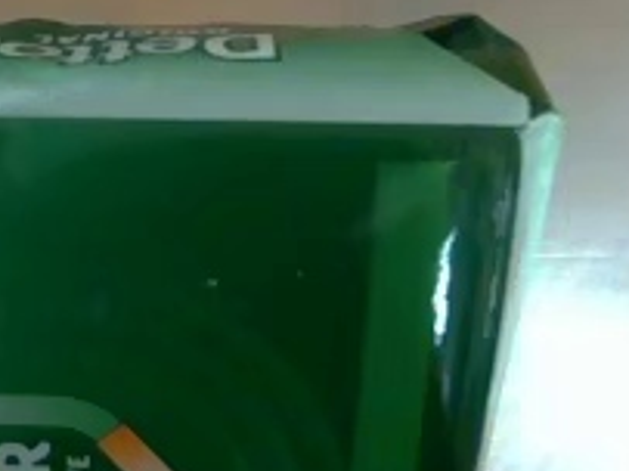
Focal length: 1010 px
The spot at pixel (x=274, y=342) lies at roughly 3 inches from the camera.
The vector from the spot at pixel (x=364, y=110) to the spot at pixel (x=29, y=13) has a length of 7 inches.
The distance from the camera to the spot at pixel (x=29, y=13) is 9 inches.
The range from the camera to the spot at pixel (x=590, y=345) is 10 inches.
